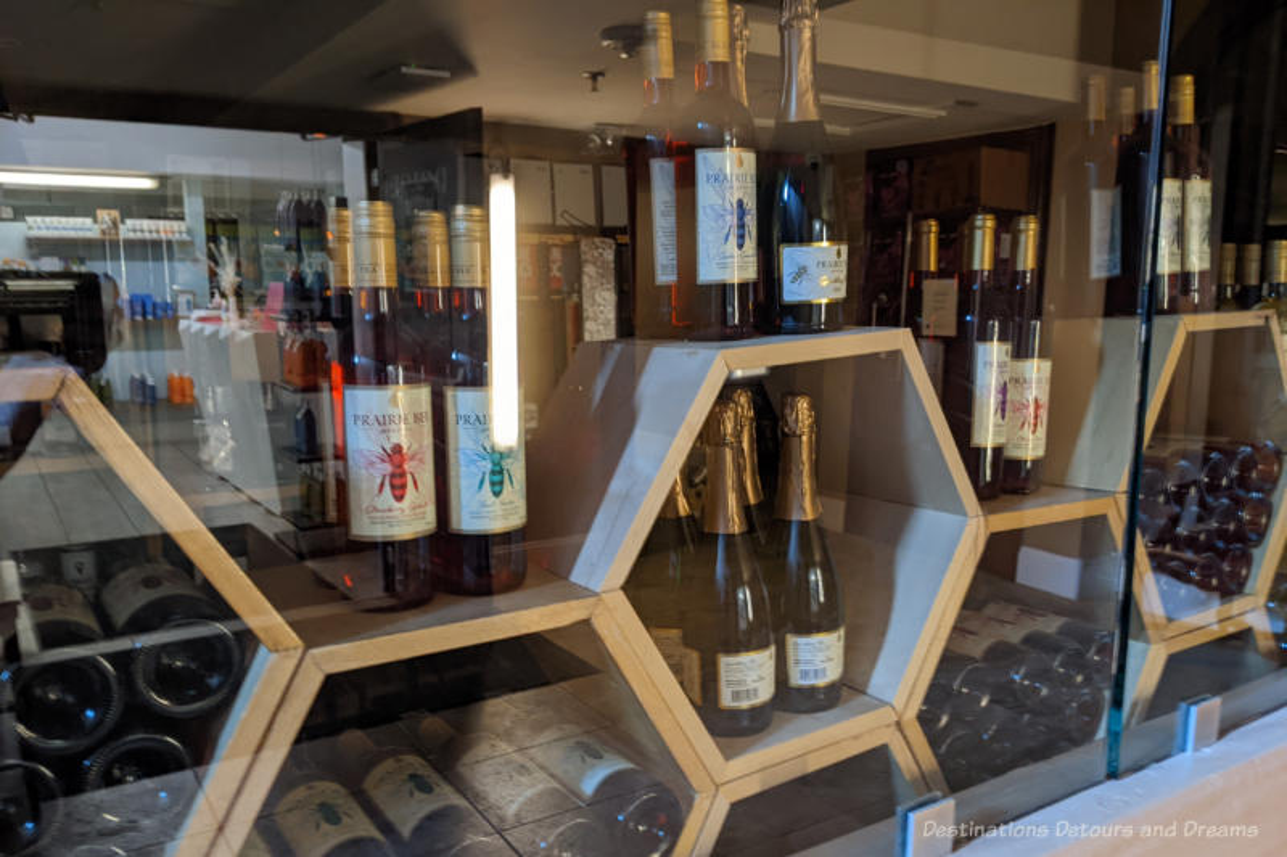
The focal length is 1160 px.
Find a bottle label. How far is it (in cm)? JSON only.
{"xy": [390, 462], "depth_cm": 84.1}
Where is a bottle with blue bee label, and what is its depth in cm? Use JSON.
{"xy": [478, 438], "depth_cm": 87.6}
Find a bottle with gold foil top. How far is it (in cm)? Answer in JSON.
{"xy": [386, 423], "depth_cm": 84.0}
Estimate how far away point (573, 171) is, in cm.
101.7
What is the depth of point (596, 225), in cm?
103.6
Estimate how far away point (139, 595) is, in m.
0.860
